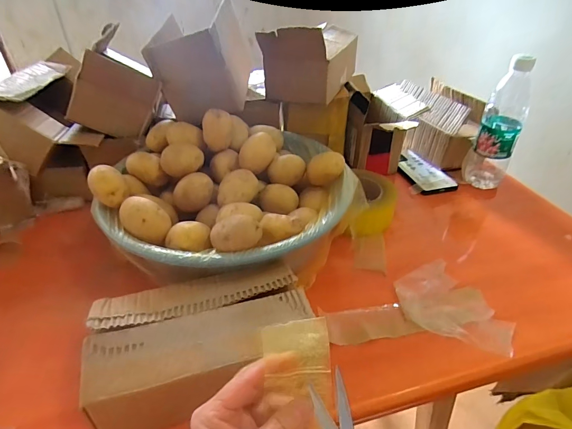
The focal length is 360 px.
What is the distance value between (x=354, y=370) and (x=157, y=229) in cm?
26.3

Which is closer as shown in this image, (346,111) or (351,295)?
(351,295)

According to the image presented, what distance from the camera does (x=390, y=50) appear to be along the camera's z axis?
5.584 ft

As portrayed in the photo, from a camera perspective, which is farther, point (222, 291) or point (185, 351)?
point (222, 291)

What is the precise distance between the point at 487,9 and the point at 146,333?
1.44 m

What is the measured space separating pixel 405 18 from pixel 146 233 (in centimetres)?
159.9

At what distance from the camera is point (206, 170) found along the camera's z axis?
52.7 centimetres

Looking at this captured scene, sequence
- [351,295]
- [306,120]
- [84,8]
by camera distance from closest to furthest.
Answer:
[351,295], [306,120], [84,8]

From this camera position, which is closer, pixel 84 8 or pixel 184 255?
pixel 184 255

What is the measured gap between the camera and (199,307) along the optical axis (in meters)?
0.36

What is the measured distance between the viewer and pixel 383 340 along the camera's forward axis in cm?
41.4

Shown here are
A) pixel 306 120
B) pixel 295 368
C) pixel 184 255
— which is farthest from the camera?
pixel 306 120

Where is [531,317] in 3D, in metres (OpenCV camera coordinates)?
(0.288, 0.121, 0.427)

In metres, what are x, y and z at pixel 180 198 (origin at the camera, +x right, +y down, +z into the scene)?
(-0.134, -0.021, 0.463)

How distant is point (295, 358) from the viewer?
26.5 centimetres

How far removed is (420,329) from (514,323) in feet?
0.37

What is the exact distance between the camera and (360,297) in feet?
1.51

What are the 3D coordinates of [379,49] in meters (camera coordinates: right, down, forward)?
(0.451, -0.797, 1.758)

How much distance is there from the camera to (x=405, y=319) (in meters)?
0.44

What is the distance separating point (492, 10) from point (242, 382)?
1.43 metres

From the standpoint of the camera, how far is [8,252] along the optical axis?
52.6 cm

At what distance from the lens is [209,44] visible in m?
0.51

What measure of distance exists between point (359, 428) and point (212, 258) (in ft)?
2.78
